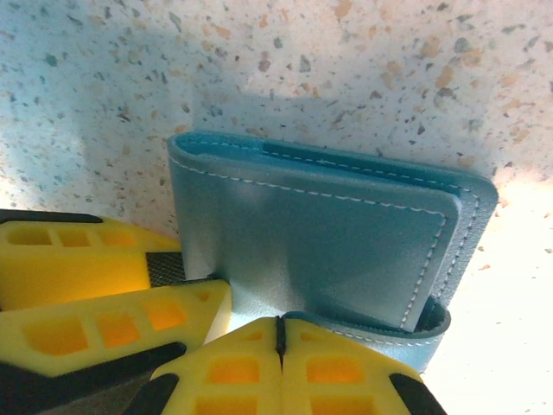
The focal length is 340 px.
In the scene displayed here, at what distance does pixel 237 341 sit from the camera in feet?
0.250

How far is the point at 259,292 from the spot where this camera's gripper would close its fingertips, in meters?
0.014

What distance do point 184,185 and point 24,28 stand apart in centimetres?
6.3

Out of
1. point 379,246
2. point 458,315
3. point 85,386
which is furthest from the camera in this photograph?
point 458,315

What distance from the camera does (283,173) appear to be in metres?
0.076

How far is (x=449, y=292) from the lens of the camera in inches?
3.67

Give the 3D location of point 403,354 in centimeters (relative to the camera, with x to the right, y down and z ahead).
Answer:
(3.5, 4.0, 9.3)

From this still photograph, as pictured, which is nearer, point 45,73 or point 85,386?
point 85,386

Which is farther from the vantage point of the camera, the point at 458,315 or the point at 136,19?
the point at 458,315

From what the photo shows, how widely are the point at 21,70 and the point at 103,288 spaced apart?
0.226ft

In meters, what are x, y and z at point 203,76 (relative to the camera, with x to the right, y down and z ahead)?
(-0.019, -0.034, 0.086)

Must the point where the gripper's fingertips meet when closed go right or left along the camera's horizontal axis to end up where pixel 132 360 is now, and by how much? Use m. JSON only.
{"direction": "left", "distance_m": 0.030}

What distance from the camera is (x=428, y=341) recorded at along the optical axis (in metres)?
0.091

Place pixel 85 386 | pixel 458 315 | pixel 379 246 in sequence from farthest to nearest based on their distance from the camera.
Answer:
pixel 458 315 > pixel 379 246 > pixel 85 386

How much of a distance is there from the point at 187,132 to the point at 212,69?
18mm

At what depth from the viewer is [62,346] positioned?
70 millimetres

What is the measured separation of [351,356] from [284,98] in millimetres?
61

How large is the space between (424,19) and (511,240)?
6.0 centimetres

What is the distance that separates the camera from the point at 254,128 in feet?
0.296

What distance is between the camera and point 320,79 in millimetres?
79

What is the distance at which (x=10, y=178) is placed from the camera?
12.6 centimetres

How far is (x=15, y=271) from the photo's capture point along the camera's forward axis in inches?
3.26

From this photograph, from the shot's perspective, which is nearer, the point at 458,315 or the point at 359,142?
the point at 359,142

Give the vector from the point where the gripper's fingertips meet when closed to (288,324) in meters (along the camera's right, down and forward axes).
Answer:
(0.001, -0.006, -0.009)

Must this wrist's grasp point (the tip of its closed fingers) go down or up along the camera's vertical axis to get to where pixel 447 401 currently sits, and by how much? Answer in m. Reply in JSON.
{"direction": "down", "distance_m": 0.040}

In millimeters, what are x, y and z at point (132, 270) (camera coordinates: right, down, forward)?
(-45, 18, 104)
